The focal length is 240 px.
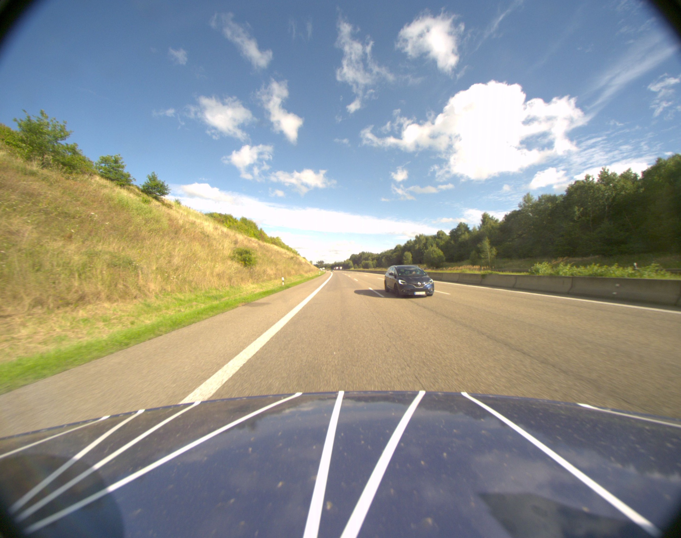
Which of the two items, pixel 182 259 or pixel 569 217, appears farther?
pixel 569 217

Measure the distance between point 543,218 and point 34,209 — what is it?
78245 millimetres

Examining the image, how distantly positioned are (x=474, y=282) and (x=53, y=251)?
79.1 feet

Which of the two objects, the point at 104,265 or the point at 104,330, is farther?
the point at 104,265

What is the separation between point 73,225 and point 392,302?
15.6m

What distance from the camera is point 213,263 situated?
775 inches

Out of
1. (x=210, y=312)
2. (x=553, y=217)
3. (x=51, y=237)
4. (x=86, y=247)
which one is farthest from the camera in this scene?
(x=553, y=217)

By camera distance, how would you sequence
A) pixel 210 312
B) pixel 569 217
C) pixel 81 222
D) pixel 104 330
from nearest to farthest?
pixel 104 330, pixel 210 312, pixel 81 222, pixel 569 217

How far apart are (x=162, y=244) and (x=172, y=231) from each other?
200 inches

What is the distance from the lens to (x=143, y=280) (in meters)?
11.3

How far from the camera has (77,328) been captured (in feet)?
23.4

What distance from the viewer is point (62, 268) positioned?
7956 millimetres

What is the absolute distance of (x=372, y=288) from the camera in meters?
18.8

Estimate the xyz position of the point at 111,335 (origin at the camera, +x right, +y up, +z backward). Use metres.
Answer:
(-6.94, -1.92, -7.20)

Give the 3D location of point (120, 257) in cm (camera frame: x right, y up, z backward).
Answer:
(-1112, 71, -1205)

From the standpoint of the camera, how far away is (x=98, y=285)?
8.85m

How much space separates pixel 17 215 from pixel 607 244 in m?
65.2

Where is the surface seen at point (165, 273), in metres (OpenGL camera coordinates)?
(-9.31, -0.10, -12.62)

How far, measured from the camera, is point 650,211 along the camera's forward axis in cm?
3644

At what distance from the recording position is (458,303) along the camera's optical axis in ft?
33.8

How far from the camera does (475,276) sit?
62.2ft

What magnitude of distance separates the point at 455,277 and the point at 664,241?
35260 mm

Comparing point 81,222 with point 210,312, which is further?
point 81,222
